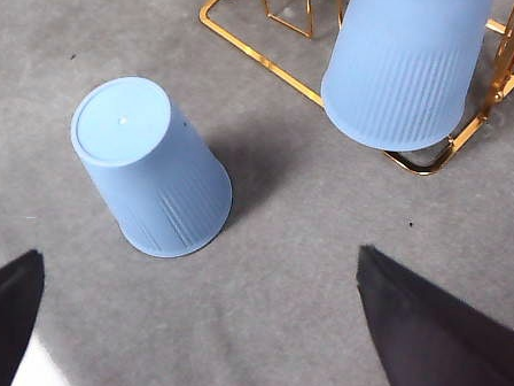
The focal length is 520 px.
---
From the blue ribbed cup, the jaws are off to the left as seen in the photo.
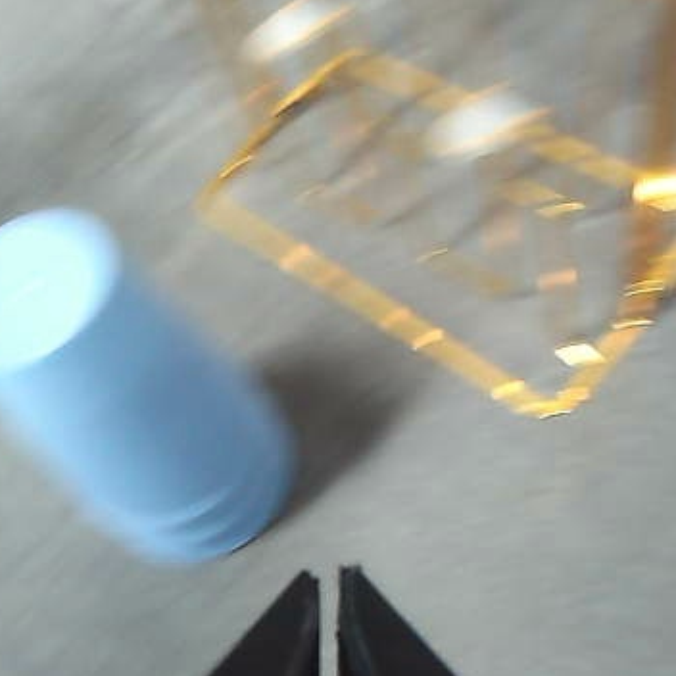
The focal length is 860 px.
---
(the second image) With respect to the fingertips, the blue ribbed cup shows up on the left side of the frame.
